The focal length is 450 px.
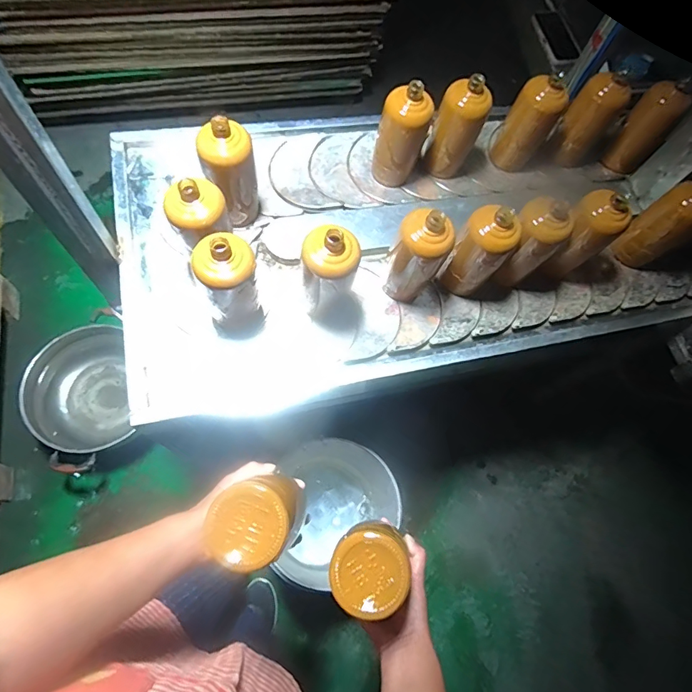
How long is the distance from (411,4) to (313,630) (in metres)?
1.938

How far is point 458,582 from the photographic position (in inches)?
47.55

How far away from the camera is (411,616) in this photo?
490mm

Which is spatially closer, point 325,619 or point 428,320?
point 428,320

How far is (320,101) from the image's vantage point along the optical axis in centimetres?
171.5

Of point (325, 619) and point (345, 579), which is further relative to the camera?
point (325, 619)

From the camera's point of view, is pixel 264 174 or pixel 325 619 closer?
pixel 264 174

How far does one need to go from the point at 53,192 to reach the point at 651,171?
1003 mm

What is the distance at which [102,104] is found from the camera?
1.472 meters

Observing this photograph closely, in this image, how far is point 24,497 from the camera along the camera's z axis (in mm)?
1200

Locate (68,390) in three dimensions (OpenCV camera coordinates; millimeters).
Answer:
(-737, 119, 1184)

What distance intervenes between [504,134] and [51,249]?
134.5 cm

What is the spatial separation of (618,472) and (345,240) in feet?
4.334

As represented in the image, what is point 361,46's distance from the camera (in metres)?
1.536

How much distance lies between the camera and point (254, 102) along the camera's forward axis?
1.671 metres

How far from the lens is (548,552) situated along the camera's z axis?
127.5cm

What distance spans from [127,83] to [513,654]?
80.70 inches

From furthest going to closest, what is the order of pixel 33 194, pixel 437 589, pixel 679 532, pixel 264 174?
pixel 679 532
pixel 437 589
pixel 264 174
pixel 33 194

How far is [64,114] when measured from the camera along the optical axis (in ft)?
4.752

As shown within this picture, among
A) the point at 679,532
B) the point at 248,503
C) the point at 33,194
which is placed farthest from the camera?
the point at 679,532

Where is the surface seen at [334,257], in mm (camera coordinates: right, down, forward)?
(-16, -121, 609)

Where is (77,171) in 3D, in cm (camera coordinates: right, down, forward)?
(-91.8, -59.5, 152.3)

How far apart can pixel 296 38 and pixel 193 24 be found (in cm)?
32.6
